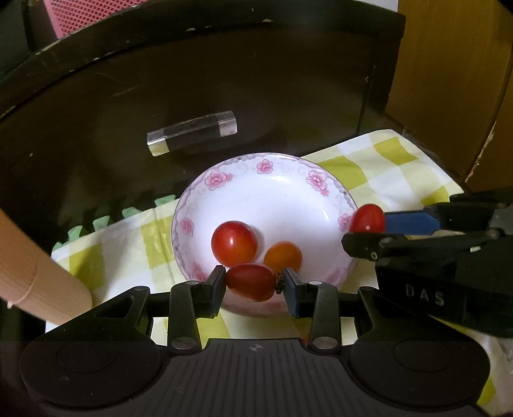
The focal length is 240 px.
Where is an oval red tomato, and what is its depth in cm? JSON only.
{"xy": [252, 281], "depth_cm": 14.3}
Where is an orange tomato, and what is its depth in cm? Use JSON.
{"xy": [282, 257], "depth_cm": 20.4}
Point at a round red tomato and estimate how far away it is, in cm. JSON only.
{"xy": [234, 244], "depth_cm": 20.3}
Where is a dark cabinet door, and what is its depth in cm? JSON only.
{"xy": [224, 96], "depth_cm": 22.0}
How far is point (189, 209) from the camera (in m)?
0.245
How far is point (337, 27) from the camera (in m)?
0.185
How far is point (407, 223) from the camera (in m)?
0.151
